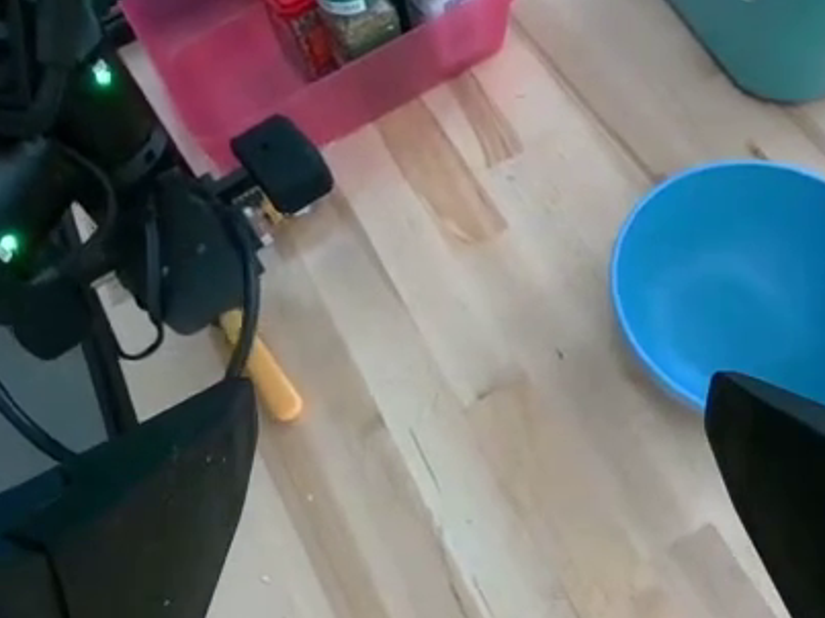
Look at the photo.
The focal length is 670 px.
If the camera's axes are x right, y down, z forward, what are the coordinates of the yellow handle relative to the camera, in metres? (-0.097, 0.058, 0.415)
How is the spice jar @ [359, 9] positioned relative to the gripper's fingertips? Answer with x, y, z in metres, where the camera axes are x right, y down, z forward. (-0.057, -0.199, 0.306)
